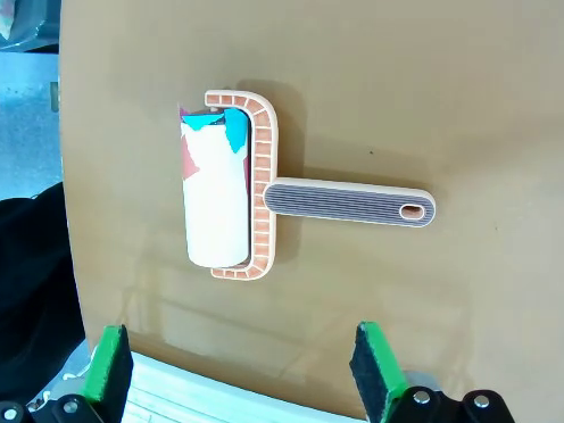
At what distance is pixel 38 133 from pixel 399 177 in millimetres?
1158

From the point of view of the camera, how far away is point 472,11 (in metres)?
0.223

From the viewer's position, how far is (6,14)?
1.982 feet

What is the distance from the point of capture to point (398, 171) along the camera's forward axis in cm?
27.8

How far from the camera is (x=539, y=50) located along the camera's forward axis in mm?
217

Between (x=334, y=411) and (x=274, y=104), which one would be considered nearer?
(x=274, y=104)

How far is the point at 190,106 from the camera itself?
30.9 cm

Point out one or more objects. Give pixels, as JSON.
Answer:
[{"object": "roller", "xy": [233, 189]}]

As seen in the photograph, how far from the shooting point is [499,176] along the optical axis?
10.06 inches

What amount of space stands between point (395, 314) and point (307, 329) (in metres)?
0.080

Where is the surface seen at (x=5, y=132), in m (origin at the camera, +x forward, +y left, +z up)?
(1.105, 0.890, 0.255)

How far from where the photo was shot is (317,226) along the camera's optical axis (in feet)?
1.028

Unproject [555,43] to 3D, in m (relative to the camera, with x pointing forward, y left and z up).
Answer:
(0.211, -0.178, 0.108)

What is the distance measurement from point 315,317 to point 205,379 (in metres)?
0.148

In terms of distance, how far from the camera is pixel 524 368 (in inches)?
11.83

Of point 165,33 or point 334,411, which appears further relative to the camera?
point 334,411

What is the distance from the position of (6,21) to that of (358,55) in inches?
28.85
